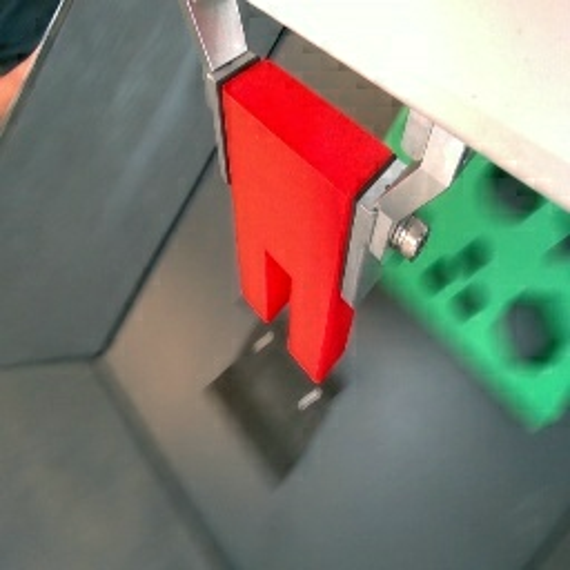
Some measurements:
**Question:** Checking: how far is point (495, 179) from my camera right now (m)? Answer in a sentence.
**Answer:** Measured from the camera, point (495, 179) is 0.363 m away.

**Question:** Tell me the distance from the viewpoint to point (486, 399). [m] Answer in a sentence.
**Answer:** The distance from the camera to point (486, 399) is 0.348 m.

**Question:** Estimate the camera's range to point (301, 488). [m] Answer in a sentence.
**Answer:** From the viewpoint of this photo, point (301, 488) is 0.401 m away.

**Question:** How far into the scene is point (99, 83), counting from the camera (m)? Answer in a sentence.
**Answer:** Point (99, 83) is at a depth of 0.426 m.

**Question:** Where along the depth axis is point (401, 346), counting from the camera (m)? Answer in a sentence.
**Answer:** The range from the camera to point (401, 346) is 0.380 m.

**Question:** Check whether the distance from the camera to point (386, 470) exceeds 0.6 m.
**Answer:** No

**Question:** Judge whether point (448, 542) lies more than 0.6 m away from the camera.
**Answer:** No

